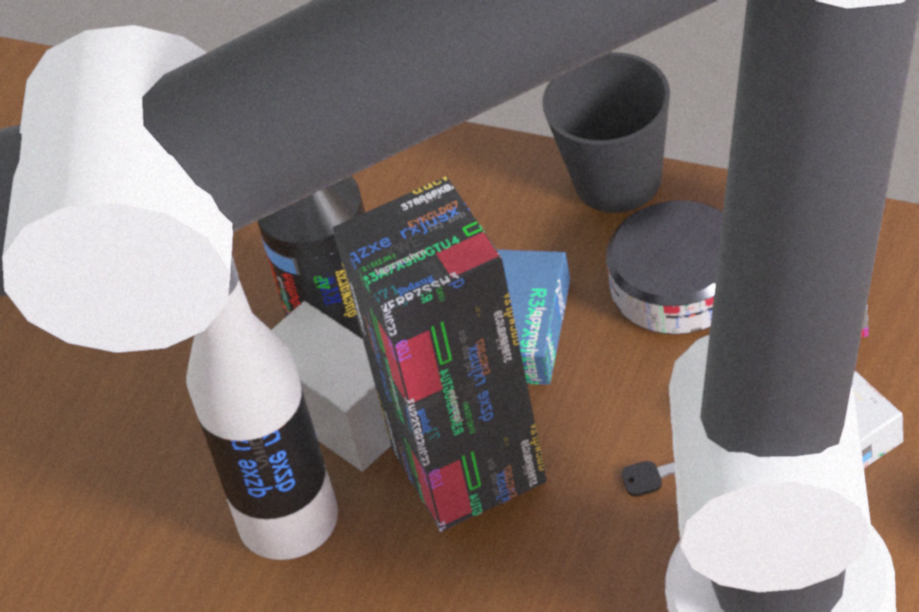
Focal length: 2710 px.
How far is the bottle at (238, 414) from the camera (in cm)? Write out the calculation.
Real size ≈ 5.9 cm
Opposite edges: (201, 427), (302, 392)
Size in the image = √((302 − 201)² + (427 − 392)²) = 107 px
Depth = focal length × real size / size in the image = 2710 × 5.9 / 107 = 149.4 cm
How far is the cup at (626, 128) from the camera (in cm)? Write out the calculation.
Real size ≈ 7.1 cm
Opposite edges: (562, 155), (667, 112)
Size in the image = √((667 − 562)² + (155 − 112)²) = 113 px
Depth = focal length × real size / size in the image = 2710 × 7.1 / 113 = 170.3 cm
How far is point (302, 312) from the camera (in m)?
1.620
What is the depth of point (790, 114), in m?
1.159
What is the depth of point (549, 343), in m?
1.623
